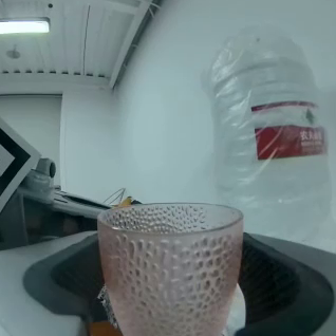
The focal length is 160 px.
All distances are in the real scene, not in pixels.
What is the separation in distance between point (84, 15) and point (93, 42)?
1.598 feet

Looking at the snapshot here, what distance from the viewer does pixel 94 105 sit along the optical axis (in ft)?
9.539

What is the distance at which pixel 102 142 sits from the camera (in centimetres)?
290.4

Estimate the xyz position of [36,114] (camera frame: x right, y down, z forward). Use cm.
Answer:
(-262.2, -98.8, 257.0)

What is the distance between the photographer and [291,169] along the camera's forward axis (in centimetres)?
23.1

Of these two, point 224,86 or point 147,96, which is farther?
point 147,96

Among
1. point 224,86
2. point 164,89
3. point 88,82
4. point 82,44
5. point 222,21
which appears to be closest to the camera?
point 224,86

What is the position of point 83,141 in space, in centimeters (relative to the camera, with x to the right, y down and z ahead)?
(-158.0, -48.1, 279.6)

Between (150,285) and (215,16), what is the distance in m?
1.058

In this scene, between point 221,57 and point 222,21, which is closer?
point 221,57

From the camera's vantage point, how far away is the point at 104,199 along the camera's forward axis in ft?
9.317

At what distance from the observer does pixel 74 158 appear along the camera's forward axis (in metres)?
2.725

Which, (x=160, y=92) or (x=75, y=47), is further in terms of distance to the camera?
(x=75, y=47)

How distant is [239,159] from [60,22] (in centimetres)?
253.2

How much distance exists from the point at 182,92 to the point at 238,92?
77.6cm

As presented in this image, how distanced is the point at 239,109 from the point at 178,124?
0.773 meters

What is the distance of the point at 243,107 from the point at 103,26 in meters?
2.334

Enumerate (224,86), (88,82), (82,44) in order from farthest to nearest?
(88,82) > (82,44) > (224,86)

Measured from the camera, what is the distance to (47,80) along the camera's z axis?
7.784ft

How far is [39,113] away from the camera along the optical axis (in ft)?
8.510

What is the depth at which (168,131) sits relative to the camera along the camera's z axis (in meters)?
1.158

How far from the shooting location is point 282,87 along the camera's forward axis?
22.2 cm

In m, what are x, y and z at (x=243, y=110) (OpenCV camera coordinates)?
(0.143, -0.108, 0.271)
